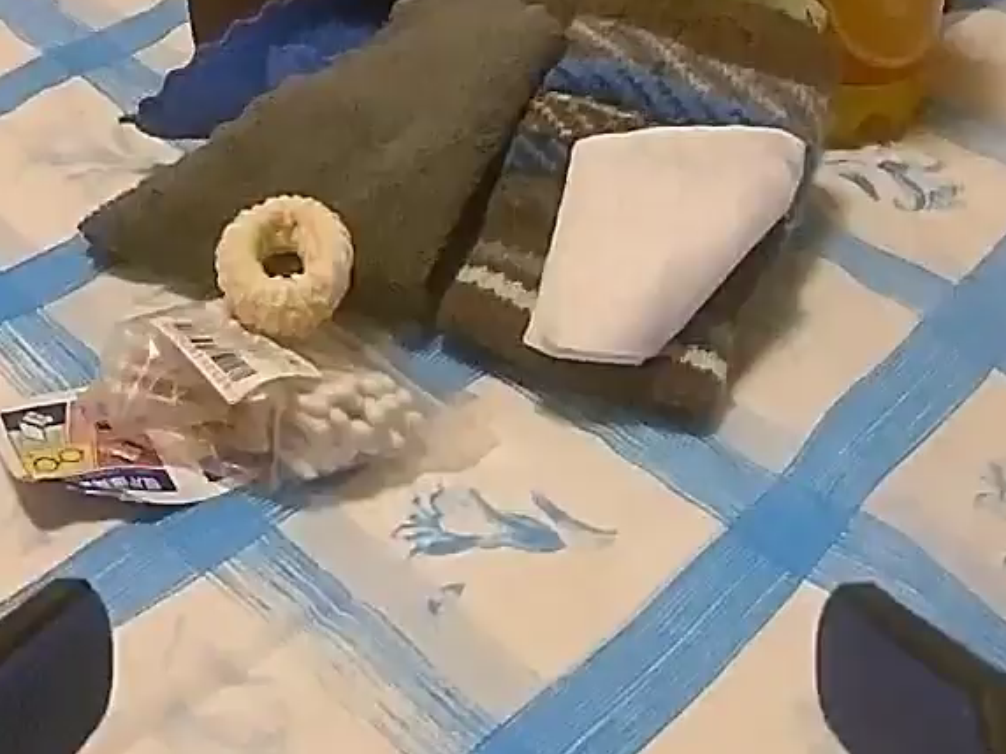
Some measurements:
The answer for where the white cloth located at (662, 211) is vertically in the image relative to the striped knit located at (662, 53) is down.
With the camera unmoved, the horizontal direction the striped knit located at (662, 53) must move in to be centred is left.
